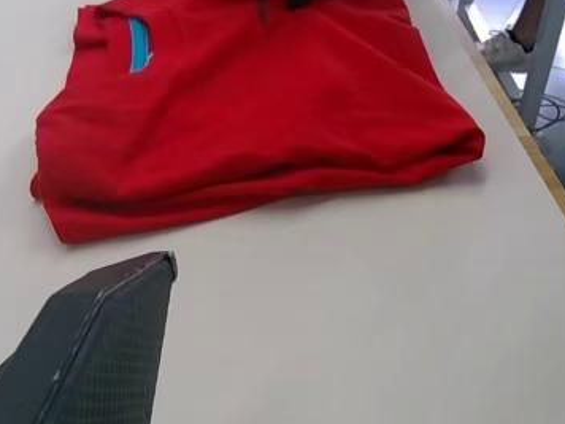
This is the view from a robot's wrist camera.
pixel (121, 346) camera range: 0.076 metres
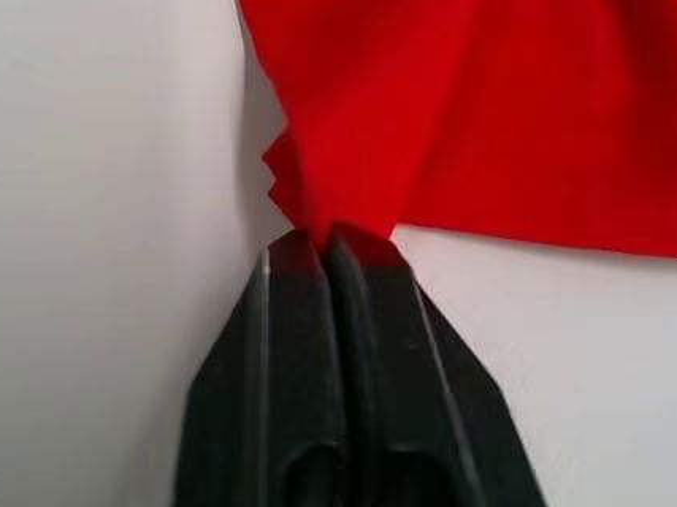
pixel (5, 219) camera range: 0.096 metres
